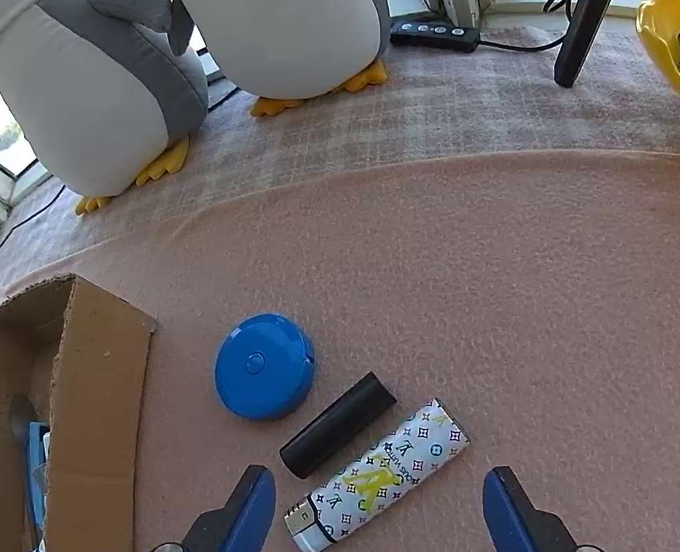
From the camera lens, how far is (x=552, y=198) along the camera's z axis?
0.600ft

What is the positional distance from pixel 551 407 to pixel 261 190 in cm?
20.3

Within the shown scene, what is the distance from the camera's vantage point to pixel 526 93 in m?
0.225

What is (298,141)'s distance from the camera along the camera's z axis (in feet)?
0.892

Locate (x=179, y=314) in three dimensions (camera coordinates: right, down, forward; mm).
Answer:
(-97, 20, 237)

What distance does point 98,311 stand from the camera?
19.8cm

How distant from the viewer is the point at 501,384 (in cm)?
15.2

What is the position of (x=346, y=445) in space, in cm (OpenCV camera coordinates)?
(0.2, 7.0, 16.3)

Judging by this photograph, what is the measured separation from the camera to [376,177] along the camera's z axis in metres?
0.227

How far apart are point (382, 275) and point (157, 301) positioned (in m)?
0.149

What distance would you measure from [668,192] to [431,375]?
0.156 m

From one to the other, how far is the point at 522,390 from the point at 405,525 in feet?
0.233

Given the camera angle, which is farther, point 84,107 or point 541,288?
point 84,107

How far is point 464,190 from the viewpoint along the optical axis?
20.2 cm

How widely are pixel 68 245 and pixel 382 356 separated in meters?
0.351

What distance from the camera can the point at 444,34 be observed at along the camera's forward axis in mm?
268

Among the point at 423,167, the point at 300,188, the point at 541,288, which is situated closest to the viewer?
the point at 541,288

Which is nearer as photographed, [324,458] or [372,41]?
[324,458]

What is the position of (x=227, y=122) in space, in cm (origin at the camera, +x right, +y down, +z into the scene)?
(-9.4, -13.2, 32.5)

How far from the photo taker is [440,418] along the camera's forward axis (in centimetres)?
14.5

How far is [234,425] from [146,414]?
2.64 inches

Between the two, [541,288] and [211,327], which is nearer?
[541,288]

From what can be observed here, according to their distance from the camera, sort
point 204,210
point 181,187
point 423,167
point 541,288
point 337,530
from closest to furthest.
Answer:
1. point 337,530
2. point 541,288
3. point 423,167
4. point 204,210
5. point 181,187
